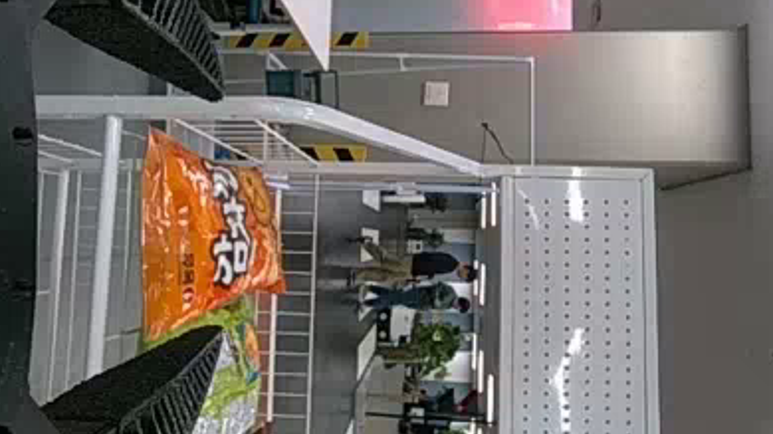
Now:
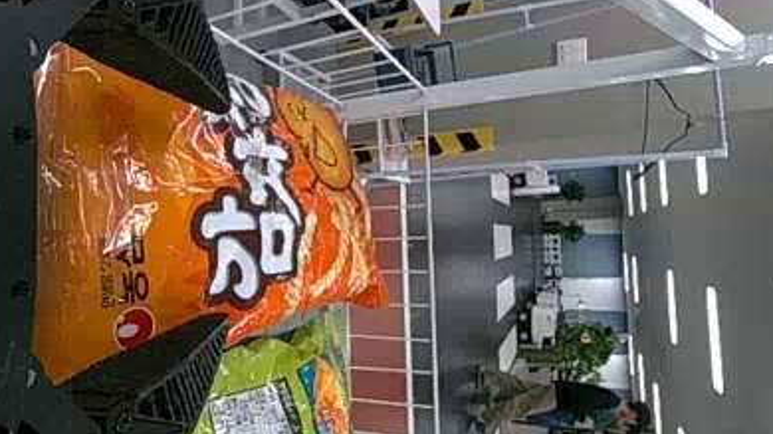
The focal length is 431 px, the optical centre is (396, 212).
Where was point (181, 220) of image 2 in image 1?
[206, 247]
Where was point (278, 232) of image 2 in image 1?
[241, 251]
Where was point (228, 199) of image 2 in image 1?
[223, 235]
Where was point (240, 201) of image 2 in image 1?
[227, 236]
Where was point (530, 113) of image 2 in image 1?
hidden
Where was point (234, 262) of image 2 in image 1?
[223, 266]
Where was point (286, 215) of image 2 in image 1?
[244, 242]
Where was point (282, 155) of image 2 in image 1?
[242, 209]
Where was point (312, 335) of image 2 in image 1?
[240, 309]
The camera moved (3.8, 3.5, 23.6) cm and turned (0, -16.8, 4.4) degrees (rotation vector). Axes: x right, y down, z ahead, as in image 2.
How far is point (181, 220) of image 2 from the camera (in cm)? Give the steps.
Same point in image 1: (206, 247)
Lens distortion: small
Without the rotation = (206, 247) rotated by (0, 16.8, -4.4) degrees = (346, 253)
Shift in x = 346 − 181 = 165 px
Pixels from centre = 346 − 396 = -50 px
Depth = (focal length × move right − pixels from centre × move ahead) ÷ shift = (431 × 3.8 − (-50) × 23.6) ÷ 165 = (1637.8 − (-1180)) ÷ 165 = 2817.8 ÷ 165 = 17.1 cm
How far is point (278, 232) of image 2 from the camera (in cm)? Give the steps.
Same point in image 1: (241, 251)
Lens distortion: small
Without the rotation = (241, 251) rotated by (0, 16.8, -4.4) degrees = (377, 255)
Shift in x = 377 − 278 = 99 px
Pixels from centre = 377 − 396 = -19 px
Depth = (focal length × move right − pixels from centre × move ahead) ÷ shift = (431 × 3.8 − (-19) × 23.6) ÷ 99 = (1637.8 − (-448.4)) ÷ 99 = 2086.2 ÷ 99 = 21.1 cm
